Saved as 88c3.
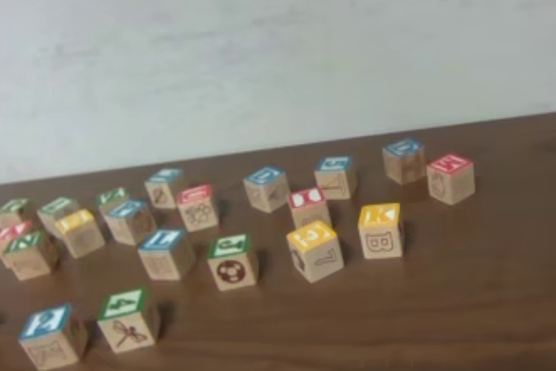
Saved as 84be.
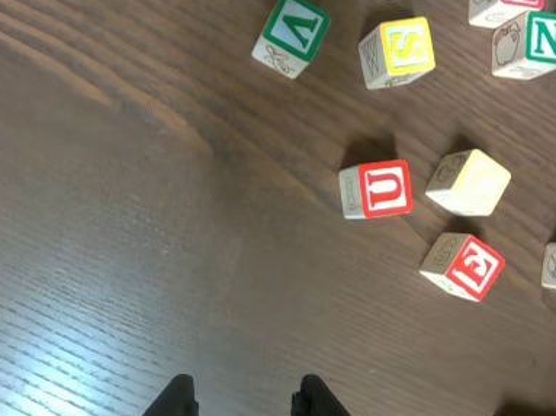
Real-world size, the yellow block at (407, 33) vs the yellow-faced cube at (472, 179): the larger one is the yellow-faced cube.
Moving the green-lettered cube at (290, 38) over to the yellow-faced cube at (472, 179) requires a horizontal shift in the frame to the right.
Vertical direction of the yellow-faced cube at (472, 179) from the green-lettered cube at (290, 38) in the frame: down
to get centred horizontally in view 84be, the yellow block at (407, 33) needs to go left.
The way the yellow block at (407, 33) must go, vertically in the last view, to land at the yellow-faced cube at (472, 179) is down.
